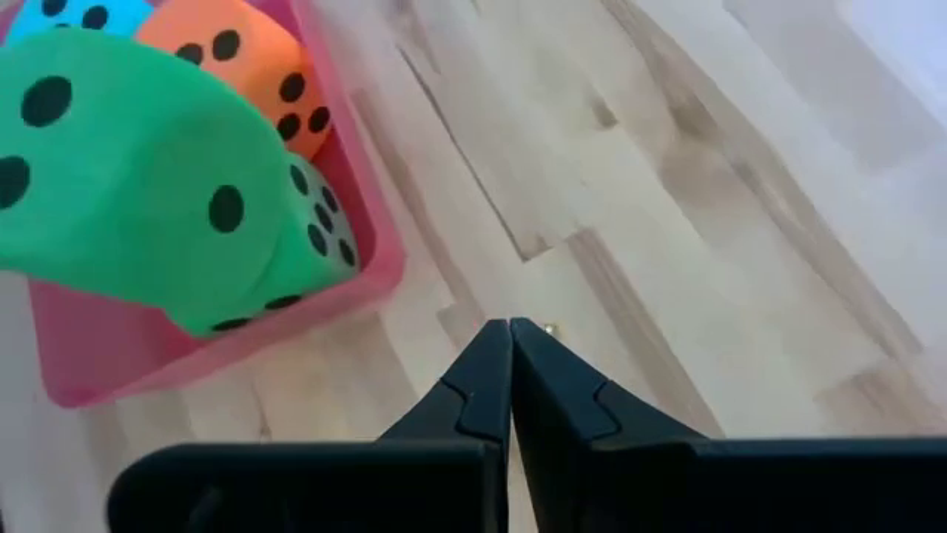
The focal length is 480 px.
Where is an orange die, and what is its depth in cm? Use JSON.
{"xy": [218, 34], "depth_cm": 23.8}
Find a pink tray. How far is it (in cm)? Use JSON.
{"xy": [116, 353], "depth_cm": 30.5}
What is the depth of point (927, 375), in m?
0.22
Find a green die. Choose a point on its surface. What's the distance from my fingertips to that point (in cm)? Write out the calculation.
Where the fingertips would meet: pixel (516, 347), depth ≈ 10.9 cm
Green die: pixel (142, 156), depth ≈ 15.0 cm
Ahead = object depth - fingertip depth = 15.0 - 10.9 = 4.1 cm
Right of the fingertips ≈ -11.3 cm
Down from the fingertips ≈ -5.3 cm
Straight-line distance = √(ahead² + right² + down²) = √(4.1² + (-11.3)² + (-5.3)²) = 13.1 cm
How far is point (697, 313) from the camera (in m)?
0.25
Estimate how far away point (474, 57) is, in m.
0.30
